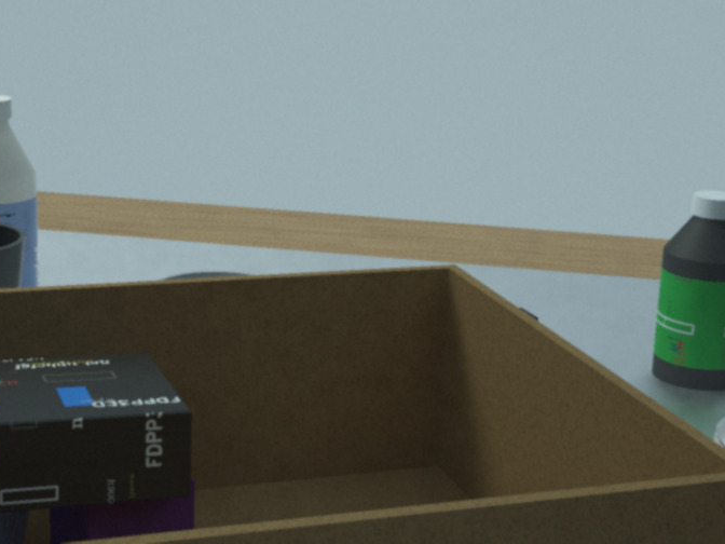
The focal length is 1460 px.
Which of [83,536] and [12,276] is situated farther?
[12,276]

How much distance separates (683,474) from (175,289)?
293 mm

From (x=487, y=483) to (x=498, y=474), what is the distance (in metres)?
0.017

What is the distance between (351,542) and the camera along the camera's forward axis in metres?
0.487

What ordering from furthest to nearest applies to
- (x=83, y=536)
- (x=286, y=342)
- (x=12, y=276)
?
(x=12, y=276) → (x=286, y=342) → (x=83, y=536)

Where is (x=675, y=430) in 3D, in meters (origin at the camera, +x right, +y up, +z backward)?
(0.125, -0.063, -0.581)

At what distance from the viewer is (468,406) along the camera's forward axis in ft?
2.572

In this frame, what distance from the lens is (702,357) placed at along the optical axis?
97.6cm

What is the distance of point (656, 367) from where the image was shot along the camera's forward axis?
1.003 meters

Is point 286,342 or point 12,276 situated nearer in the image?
point 286,342

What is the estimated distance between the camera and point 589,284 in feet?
4.031

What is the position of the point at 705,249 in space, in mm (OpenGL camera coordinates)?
(226, 15, -964)

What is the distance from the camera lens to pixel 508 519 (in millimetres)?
505

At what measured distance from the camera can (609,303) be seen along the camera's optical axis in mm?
1175

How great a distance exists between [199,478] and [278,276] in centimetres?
11.8

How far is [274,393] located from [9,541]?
17.6 centimetres

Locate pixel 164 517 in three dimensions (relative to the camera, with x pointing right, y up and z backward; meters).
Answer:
(-0.091, -0.113, -0.668)

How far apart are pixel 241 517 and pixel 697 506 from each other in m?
0.295

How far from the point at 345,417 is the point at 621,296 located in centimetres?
45.5

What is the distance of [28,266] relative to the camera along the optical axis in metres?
1.021

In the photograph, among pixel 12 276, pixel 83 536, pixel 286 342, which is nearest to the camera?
pixel 83 536

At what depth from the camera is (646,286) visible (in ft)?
4.032
